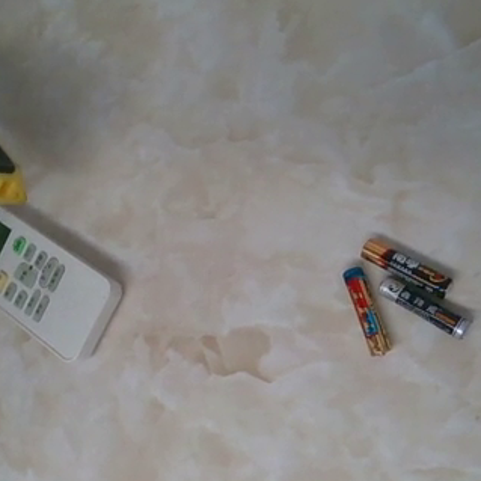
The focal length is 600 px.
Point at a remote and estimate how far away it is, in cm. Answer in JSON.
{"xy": [65, 302], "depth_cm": 34.1}
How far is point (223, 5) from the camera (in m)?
0.336
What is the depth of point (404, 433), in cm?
27.1
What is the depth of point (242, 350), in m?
0.310
